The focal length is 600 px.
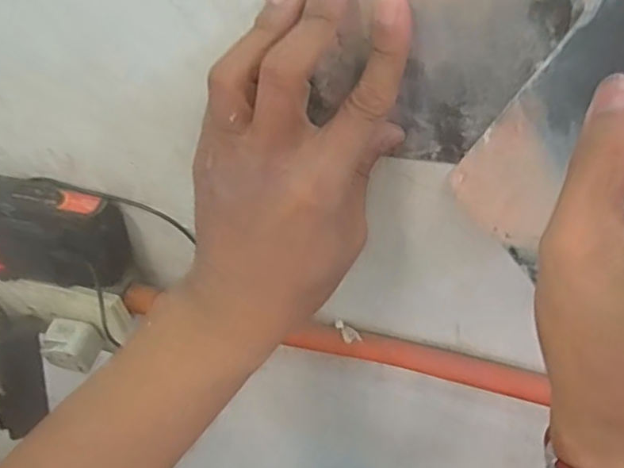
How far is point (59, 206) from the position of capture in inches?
16.89

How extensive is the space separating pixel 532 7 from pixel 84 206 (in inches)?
12.83

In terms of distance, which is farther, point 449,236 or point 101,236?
point 101,236

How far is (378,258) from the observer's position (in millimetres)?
378

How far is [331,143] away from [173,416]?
155 mm

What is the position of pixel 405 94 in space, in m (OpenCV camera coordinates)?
(0.046, -0.068, 0.290)

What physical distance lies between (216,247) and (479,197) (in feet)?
0.43

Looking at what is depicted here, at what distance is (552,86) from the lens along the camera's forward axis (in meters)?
0.25

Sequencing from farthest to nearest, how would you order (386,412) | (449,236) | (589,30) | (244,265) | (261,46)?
(386,412)
(449,236)
(244,265)
(261,46)
(589,30)

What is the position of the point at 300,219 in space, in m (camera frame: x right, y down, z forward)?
(-0.005, -0.007, 0.274)

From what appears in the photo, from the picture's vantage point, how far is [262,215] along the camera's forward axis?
277 mm

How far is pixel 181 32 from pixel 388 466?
49.3cm

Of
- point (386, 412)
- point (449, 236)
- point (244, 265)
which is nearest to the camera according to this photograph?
point (244, 265)

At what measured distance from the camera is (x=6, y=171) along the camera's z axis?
46.1 centimetres

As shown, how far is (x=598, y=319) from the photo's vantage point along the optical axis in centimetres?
20.1

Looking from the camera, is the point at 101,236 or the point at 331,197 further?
the point at 101,236

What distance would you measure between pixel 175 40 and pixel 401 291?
0.683 ft

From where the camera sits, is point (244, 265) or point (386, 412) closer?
point (244, 265)

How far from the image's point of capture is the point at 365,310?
0.44m

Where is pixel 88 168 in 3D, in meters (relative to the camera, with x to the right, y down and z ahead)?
(-0.159, -0.046, 0.425)

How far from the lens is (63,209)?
1.403ft

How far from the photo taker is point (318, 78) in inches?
11.87

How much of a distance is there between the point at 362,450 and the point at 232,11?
1.596ft
